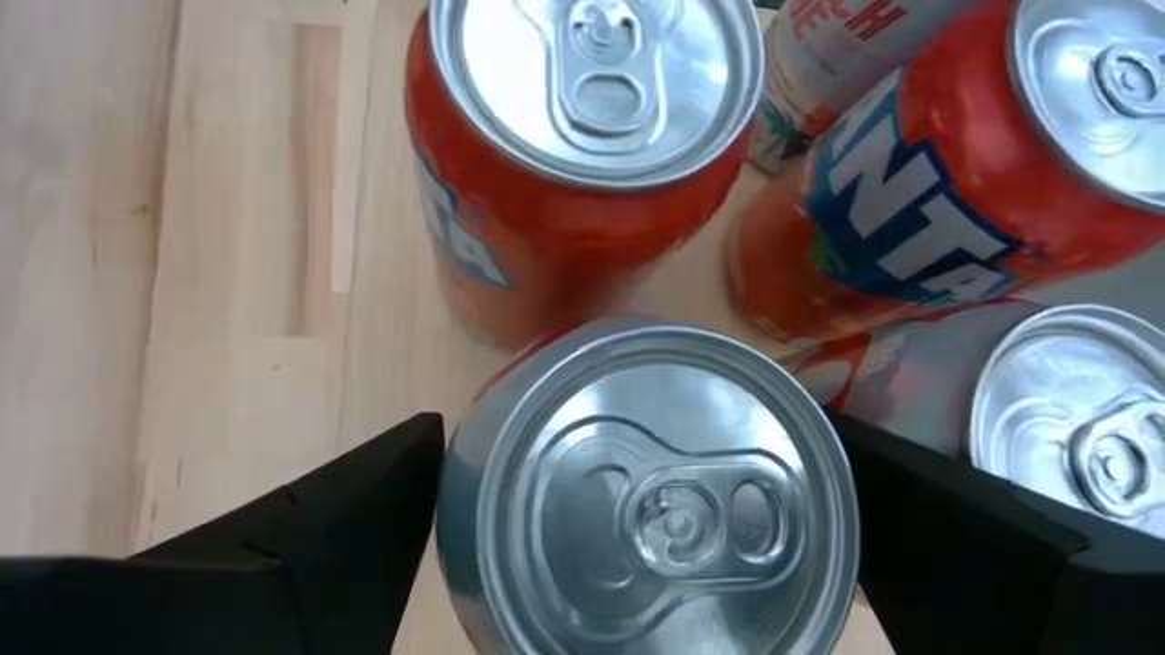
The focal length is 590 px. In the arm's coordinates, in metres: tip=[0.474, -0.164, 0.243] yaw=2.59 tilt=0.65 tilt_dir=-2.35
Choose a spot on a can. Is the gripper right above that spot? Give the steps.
Can: at (648, 492)
Spot straight below the gripper: (636, 432)
Offset right in the image ≈ -0.005 m (as if seen from straight overhead; perspective puts the point's pixel right of the landing spot)
Offset up in the image ≈ -0.011 m
Image right, in the arm's axes = (cos(yaw), sin(yaw)) = (cos(2.59), sin(2.59)) = (-0.852, 0.524)
Image up, in the arm's axes = (-sin(yaw), cos(yaw)) = (-0.524, -0.852)
Move = offset right · image right + offset up · image up = -0.005 · (-0.852, 0.524) + (-0.011) · (-0.524, -0.852) = (0.010, 0.007) m
Target = tip + move = (0.474, -0.164) + (0.010, 0.007) = (0.484, -0.157) m
Length of the move = √(0.010² + 0.007²) = 0.012 m
Lined up (within 0.02 m)? 0.012 < 0.02, so yes
